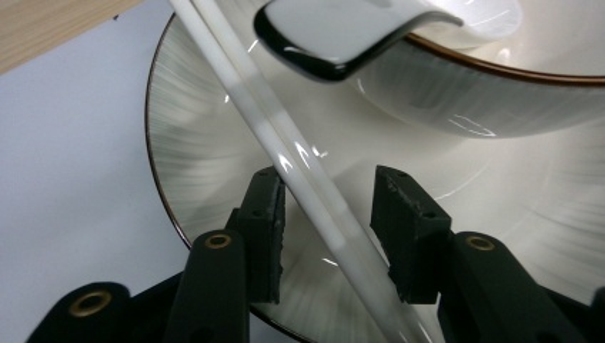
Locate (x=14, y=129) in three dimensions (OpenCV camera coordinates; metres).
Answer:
(-0.136, -0.020, 0.146)

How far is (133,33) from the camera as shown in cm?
15.9

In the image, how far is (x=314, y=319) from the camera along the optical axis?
0.306ft

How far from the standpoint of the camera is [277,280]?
7.4 cm

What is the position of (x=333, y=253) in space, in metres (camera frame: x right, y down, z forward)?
(0.008, 0.021, 0.080)

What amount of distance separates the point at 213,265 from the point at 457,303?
0.049 m

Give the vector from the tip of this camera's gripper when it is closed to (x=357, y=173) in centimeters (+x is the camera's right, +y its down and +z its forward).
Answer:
(1.3, -0.7, 1.2)

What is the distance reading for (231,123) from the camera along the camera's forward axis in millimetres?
130

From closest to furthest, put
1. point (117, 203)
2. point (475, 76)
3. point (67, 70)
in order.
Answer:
point (475, 76)
point (117, 203)
point (67, 70)

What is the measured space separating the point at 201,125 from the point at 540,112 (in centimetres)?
10.8

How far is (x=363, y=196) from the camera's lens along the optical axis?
0.402 ft

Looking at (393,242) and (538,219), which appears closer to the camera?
(393,242)

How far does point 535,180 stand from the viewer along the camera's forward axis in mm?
118

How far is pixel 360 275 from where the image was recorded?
0.255ft

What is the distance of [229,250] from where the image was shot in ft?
0.203

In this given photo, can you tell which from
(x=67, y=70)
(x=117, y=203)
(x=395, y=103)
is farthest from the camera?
(x=67, y=70)

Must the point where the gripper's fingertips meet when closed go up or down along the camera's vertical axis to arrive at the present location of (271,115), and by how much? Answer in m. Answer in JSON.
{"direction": "up", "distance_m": 0.024}

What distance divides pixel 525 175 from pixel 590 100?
65mm

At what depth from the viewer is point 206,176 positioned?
116 mm

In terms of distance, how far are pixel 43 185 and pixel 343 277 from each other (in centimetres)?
13.7

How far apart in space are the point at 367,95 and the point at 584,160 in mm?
87

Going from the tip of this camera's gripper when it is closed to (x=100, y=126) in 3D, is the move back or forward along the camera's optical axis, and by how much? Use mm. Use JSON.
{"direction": "forward", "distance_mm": 31}

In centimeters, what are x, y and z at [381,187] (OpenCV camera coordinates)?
(2.3, 0.5, 8.9)

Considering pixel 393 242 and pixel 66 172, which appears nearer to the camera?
pixel 393 242

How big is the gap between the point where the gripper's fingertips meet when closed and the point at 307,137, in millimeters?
29

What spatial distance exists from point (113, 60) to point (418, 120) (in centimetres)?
15.0
